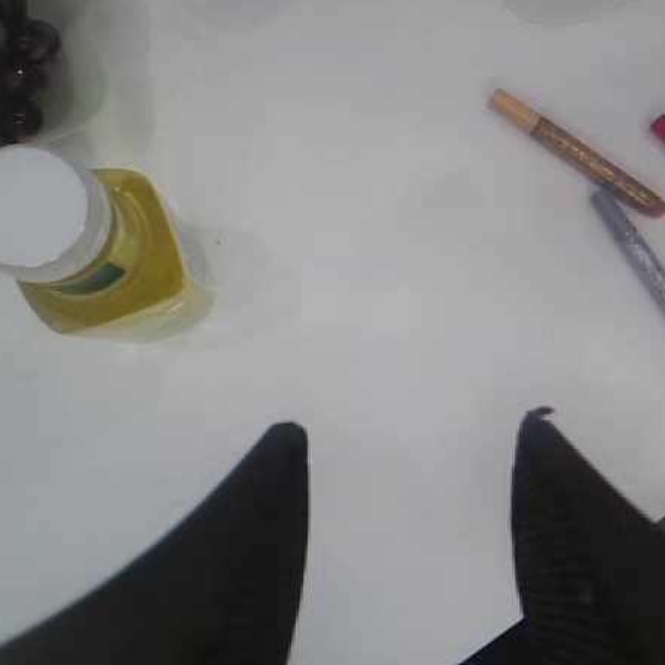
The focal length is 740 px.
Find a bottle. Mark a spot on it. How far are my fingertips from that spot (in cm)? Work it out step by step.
Where the fingertips would meet: at (412, 475), depth ~ 12.0 cm
Bottle: at (92, 248), depth ~ 23.2 cm
Ahead = object depth - fingertip depth = 23.2 - 12.0 = 11.2 cm
Right of the fingertips ~ -9.8 cm
Down from the fingertips ~ -4.2 cm
Distance = sqrt(ahead**2 + right**2 + down**2) = sqrt(11.2**2 + (-9.8)**2 + (-4.2)**2) = 15.5 cm
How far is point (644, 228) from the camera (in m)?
0.463
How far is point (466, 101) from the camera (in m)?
0.457
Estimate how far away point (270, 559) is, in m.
0.092
